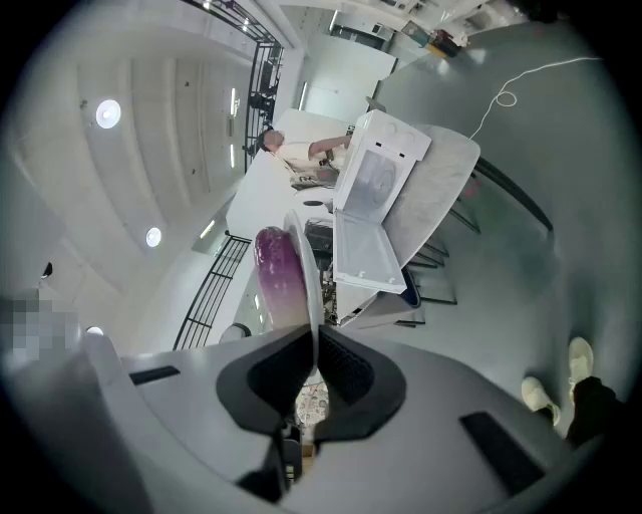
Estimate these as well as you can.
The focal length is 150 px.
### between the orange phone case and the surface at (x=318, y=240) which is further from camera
I'd need a view that shows the orange phone case, and this one doesn't.

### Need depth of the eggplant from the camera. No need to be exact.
Its depth is about 0.1 metres.

